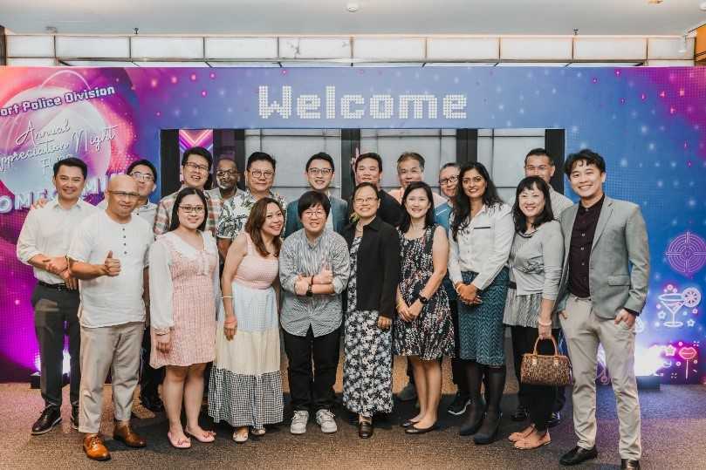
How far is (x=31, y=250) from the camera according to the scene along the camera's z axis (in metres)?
3.80

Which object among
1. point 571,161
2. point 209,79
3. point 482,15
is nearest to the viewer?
point 571,161

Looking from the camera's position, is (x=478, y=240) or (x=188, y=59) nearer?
(x=478, y=240)

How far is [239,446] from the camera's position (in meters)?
3.64

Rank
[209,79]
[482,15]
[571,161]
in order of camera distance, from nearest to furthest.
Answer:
[571,161] → [209,79] → [482,15]

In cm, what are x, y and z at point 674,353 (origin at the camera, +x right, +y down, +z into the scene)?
(279, 103, 495)

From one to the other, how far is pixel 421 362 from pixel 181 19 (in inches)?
222

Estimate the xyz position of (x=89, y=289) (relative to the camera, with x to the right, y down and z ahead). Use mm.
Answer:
(-1559, 325, 3369)

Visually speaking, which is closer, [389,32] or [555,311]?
[555,311]

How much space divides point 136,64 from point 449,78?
5.21m

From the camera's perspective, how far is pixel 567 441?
12.3ft

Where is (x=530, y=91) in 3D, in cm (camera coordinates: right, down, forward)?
(151, -122, 486)

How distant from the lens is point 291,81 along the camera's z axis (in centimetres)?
484

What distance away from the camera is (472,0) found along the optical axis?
6.57m

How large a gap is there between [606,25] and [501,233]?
5447 millimetres

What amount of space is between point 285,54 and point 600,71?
462 centimetres

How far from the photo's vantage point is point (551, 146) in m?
4.95

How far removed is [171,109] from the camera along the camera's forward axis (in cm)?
484

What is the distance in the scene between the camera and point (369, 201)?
366 centimetres

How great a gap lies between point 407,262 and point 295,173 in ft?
13.8

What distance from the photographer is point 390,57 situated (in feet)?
26.6

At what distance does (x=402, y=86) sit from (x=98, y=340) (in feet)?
10.1

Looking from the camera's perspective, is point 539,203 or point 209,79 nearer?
point 539,203
